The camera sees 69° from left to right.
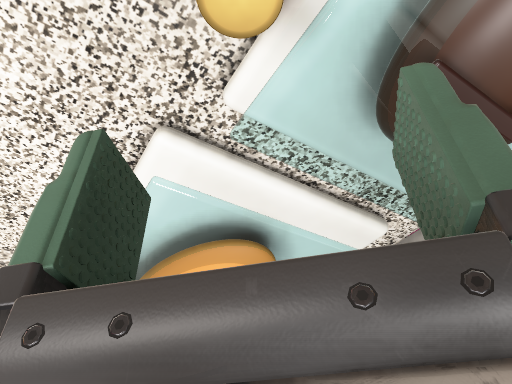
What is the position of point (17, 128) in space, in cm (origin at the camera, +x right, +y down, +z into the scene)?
(-27.6, -7.4, 43.1)

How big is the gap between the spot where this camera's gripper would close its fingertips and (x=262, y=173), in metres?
0.34

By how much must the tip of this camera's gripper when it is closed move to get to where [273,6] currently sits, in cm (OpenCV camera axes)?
(1.1, -10.2, 10.8)

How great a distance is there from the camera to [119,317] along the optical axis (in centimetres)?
6.8

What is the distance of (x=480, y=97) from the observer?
0.29 m

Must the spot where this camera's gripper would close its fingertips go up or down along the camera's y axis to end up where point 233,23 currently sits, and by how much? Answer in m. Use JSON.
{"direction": "up", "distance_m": 0.094}

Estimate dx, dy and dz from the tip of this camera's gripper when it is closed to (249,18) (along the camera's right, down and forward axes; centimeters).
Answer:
(-0.4, -9.6, 11.3)

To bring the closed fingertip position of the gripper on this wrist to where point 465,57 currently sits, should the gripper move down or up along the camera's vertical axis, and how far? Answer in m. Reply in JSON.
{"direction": "up", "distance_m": 0.083}

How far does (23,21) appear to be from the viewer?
1.111ft

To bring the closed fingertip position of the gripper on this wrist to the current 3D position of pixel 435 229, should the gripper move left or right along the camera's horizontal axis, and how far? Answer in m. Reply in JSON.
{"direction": "right", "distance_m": 0.049}

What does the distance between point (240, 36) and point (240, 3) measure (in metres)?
0.02

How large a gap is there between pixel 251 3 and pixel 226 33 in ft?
0.09

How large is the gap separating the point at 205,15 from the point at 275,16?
4.6cm

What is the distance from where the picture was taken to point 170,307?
68mm

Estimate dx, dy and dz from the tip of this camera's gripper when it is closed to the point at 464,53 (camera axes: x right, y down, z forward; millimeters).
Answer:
(154, -85, 145)

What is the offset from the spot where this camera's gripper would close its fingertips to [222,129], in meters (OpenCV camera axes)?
(-0.040, -0.057, 0.312)

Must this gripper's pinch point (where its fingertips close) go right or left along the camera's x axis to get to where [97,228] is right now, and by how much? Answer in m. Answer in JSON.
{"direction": "left", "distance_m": 0.047}

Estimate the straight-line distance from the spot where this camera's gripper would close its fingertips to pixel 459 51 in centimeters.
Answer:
22.7

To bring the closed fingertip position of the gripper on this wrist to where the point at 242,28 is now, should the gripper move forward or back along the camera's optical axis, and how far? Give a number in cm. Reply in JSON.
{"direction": "forward", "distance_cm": 11.8}

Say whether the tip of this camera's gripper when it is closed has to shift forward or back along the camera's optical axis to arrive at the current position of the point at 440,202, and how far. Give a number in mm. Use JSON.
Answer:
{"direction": "back", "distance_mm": 38}
